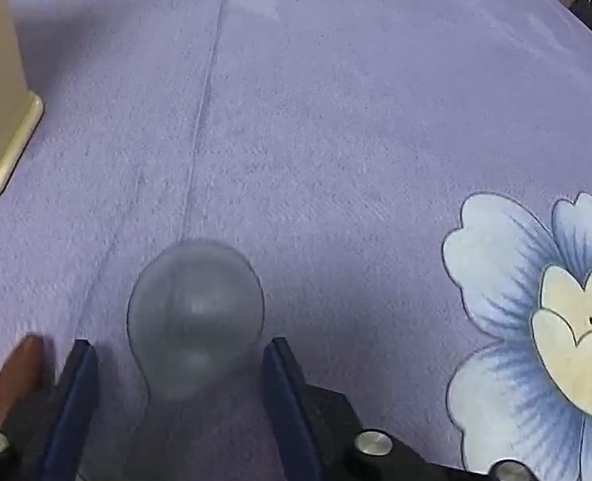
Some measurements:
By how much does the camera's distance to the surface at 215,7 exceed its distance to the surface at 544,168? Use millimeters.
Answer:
30
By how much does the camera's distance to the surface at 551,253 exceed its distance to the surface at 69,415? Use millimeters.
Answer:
86
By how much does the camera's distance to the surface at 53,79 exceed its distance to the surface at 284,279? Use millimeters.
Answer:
35
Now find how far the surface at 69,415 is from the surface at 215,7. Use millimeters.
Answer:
209
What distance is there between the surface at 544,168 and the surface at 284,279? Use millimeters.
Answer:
133
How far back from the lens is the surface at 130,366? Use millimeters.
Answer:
123
